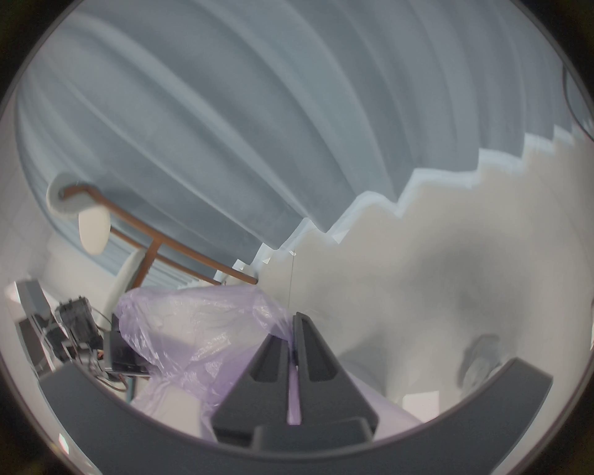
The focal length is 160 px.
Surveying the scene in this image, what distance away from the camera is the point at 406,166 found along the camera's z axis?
0.315 meters

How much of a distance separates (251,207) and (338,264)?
0.970 feet

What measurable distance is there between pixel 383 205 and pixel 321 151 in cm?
21.5

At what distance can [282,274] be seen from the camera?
536 mm

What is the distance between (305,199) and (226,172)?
8.77 inches

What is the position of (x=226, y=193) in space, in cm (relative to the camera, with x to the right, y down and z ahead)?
(-19.2, -12.3, 41.4)

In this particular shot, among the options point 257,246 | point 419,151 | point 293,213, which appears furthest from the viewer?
point 257,246

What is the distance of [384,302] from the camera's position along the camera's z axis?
0.290m

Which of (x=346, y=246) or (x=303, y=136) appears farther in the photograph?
(x=346, y=246)

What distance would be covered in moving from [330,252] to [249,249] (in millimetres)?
336

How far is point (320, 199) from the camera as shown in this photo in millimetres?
397

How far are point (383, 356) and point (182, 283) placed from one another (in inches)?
57.85

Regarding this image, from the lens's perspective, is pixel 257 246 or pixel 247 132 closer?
pixel 247 132

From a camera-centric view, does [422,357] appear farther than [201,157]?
No

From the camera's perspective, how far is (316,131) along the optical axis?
0.317m

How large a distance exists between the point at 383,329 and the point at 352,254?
19.0cm

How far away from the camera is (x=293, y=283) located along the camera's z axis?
483 mm

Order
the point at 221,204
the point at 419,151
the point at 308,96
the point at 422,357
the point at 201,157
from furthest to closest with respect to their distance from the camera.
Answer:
the point at 221,204, the point at 201,157, the point at 419,151, the point at 308,96, the point at 422,357

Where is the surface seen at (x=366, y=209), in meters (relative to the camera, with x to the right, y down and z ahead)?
(0.200, -0.082, 0.431)

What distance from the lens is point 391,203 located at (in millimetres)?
374

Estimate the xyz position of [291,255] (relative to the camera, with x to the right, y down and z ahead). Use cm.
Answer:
(-1.4, 5.8, 55.3)

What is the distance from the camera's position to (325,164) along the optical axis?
1.189ft

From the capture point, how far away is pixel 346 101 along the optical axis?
0.678 feet
